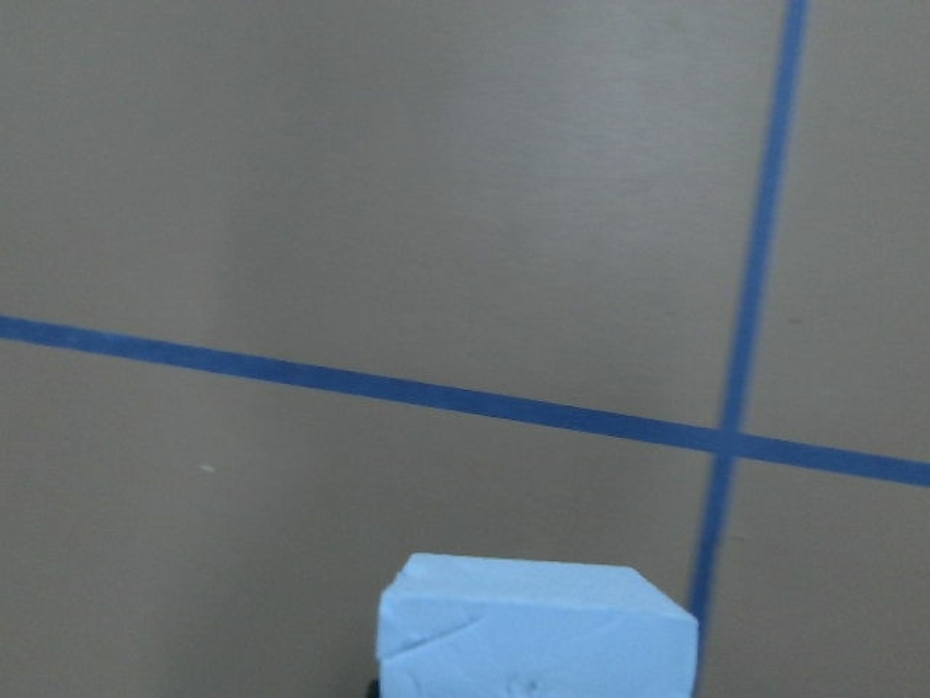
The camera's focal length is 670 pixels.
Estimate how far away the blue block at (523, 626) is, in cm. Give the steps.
Real span ~ 6.0 cm
Edges: (379, 626), (696, 626)
Span in the image = 696 - 379 = 317 px
Distance from the camera = focal length * real span / span in the image = 670 * 6.0 / 317 = 12.7 cm
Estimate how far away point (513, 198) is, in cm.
29.6
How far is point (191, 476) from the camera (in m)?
0.28
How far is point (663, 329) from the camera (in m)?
0.29
